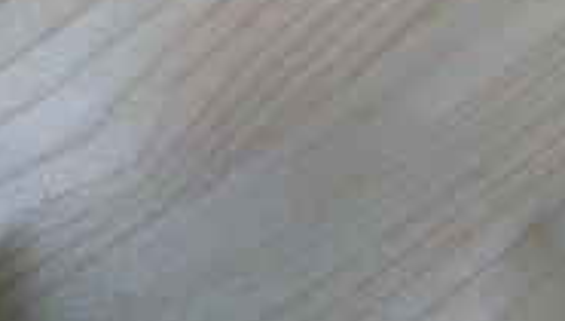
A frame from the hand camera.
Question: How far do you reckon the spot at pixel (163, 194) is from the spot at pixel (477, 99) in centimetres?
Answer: 5.7 centimetres

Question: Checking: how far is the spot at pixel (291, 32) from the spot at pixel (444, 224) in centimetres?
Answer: 4.4 centimetres

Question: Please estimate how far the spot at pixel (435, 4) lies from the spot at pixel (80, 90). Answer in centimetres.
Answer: 6.7 centimetres

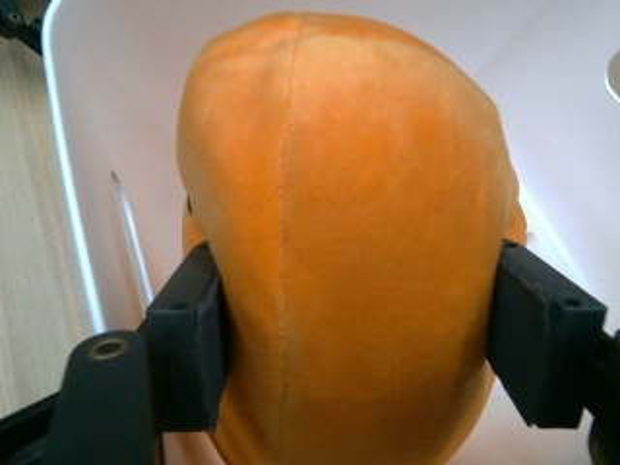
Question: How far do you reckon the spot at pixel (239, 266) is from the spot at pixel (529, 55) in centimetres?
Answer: 24.3 centimetres

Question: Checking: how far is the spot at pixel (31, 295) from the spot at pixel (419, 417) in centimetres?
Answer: 22.9 centimetres

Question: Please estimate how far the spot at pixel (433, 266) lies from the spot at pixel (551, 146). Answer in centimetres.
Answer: 22.5 centimetres

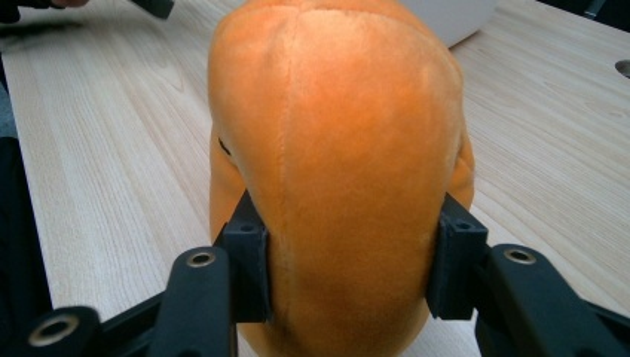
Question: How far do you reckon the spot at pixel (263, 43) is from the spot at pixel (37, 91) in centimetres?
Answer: 33.1 centimetres

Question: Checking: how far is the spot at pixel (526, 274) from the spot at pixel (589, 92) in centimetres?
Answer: 33.5 centimetres

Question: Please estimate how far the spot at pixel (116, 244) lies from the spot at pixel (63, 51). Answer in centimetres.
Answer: 27.0 centimetres

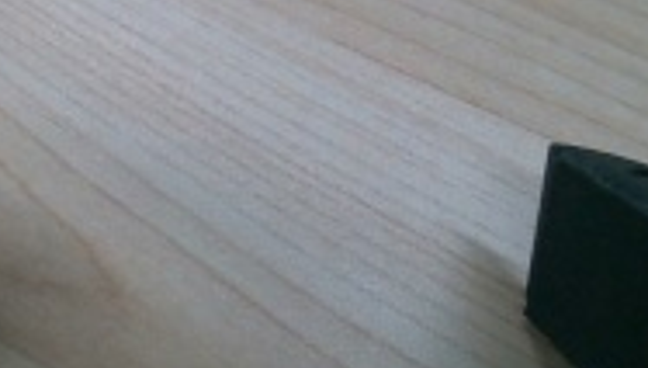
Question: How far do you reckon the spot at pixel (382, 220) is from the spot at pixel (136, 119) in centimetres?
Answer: 4.0 centimetres

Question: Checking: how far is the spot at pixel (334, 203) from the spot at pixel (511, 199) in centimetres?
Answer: 2.6 centimetres

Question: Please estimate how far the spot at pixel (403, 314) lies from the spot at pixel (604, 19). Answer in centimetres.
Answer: 6.6 centimetres

